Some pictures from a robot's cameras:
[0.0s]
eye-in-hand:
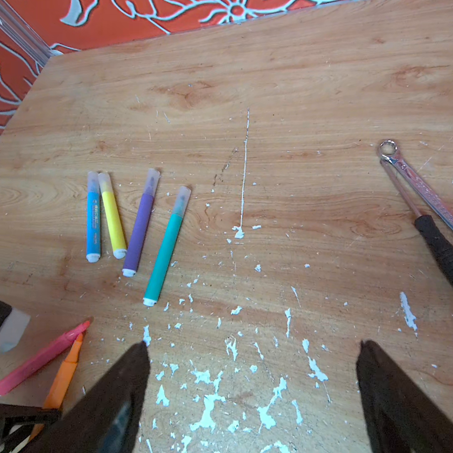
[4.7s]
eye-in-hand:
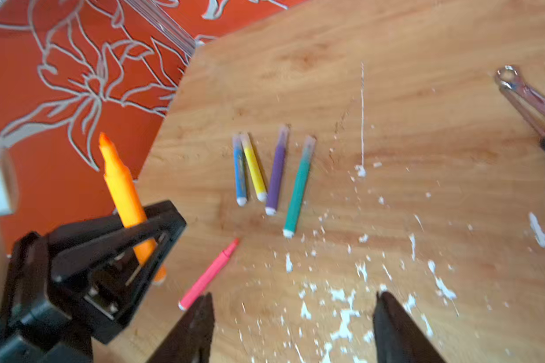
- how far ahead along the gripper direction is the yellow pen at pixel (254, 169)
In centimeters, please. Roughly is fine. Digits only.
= 33
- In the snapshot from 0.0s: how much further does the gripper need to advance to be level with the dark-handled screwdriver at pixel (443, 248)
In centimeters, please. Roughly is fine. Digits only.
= 13
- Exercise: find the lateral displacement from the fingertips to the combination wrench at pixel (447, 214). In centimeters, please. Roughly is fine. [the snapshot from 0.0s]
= 18 to the right
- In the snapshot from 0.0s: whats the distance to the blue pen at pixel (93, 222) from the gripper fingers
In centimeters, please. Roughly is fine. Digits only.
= 35
